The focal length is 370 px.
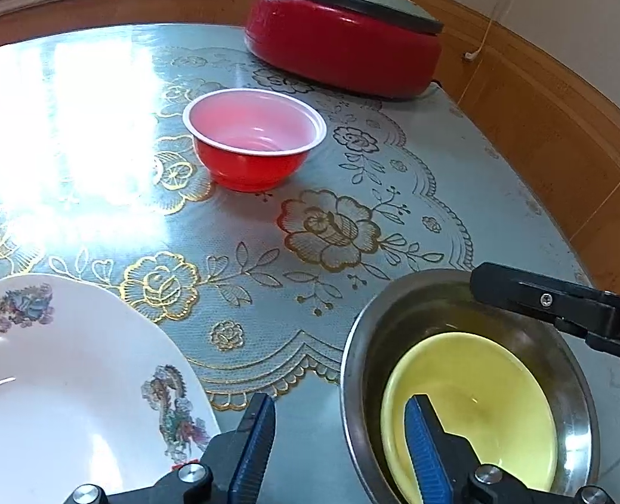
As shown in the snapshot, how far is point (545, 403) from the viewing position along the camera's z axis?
17.4 centimetres

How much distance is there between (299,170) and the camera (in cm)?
34.5

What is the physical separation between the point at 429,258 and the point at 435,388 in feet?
0.44

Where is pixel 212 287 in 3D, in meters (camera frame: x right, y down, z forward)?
(-0.064, 0.022, 0.236)

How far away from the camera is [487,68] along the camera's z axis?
4.407ft

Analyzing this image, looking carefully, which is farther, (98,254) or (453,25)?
(453,25)

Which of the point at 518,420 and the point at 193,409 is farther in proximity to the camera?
the point at 518,420

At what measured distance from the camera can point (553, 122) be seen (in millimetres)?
1055

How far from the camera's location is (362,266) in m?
0.28

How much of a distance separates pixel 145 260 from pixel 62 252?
0.07 m

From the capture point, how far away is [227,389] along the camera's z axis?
0.631 ft

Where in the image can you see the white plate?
(14, 426)

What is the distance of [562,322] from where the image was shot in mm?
115

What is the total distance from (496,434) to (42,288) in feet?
0.91

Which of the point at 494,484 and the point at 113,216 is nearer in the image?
the point at 494,484

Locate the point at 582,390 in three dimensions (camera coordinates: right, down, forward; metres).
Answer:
(0.177, 0.084, 0.177)

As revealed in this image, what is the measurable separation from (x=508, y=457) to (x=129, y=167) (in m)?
0.37

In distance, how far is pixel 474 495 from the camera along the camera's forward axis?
2.48 inches
